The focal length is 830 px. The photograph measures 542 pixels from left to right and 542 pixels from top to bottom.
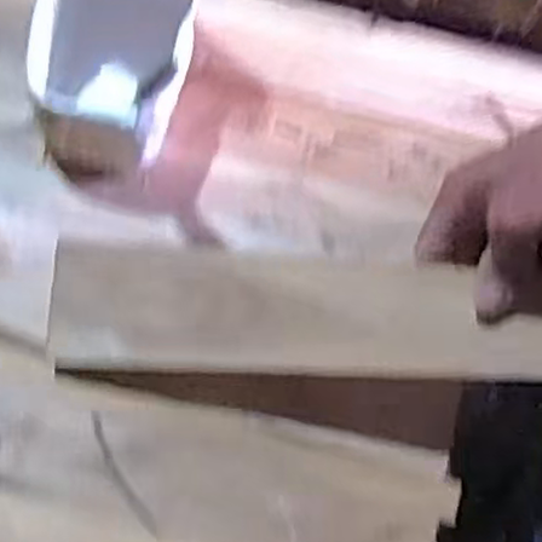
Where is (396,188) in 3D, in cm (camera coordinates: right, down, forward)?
(8.9, -5.8, 64.2)

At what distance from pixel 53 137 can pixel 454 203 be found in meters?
0.28

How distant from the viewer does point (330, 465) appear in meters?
0.55

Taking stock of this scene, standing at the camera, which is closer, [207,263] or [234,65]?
[207,263]

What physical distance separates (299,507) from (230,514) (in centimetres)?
4.6

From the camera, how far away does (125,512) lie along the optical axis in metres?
0.52

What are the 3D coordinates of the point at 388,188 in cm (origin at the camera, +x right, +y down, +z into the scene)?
(8.4, -5.8, 64.2)

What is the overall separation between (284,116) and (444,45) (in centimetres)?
14.1

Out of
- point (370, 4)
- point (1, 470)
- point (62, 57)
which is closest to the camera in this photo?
point (1, 470)

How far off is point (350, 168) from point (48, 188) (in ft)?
0.73

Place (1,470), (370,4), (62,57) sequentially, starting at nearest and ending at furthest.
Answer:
1. (1,470)
2. (62,57)
3. (370,4)

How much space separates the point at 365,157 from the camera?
64.9cm

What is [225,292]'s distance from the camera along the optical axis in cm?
53.2

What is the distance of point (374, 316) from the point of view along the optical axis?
0.53 meters

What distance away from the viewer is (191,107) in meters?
0.64

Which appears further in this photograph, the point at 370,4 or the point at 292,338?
the point at 370,4

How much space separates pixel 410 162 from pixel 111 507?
334mm

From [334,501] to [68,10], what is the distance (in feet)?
1.28

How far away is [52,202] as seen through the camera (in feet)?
1.99

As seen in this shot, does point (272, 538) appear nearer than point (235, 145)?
Yes

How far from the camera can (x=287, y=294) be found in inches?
20.79

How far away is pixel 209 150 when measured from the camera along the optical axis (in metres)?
0.63

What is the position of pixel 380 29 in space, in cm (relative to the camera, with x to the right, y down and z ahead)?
(8.1, -18.4, 69.9)
